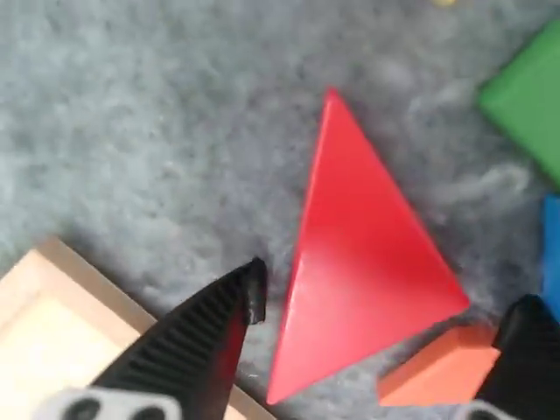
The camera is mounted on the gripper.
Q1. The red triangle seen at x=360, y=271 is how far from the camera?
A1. Close to 11.3 centimetres.

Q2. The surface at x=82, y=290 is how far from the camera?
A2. Close to 11.4 centimetres.

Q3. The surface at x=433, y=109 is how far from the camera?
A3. Close to 9.6 centimetres.

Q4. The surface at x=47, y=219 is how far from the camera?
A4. Close to 11.2 centimetres.

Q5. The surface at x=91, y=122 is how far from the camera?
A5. Close to 10.1 centimetres.

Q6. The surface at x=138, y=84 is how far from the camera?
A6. Close to 9.7 centimetres.

